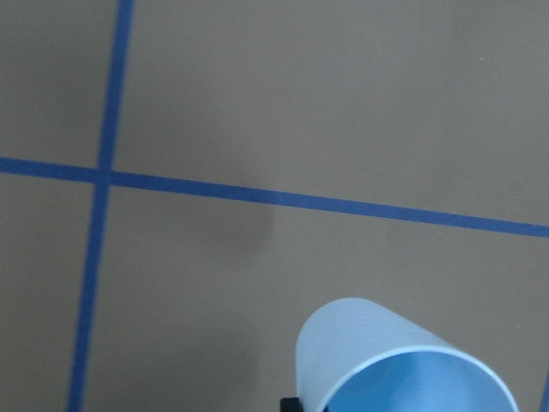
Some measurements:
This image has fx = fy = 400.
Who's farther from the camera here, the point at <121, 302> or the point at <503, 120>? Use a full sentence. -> Comparing how far the point at <121, 302> and the point at <503, 120> are from the camera, the farther is the point at <503, 120>.
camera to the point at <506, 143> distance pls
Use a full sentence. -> The distance from the camera to the point at <506, 143> is 0.329 metres.
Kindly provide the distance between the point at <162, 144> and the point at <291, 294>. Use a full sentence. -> The distance separating the point at <162, 144> and the point at <291, 294> is roughly 0.146 metres.
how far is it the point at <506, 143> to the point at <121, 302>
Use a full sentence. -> A string stretched from the point at <506, 143> to the point at <121, 302> would measure 0.327 metres.
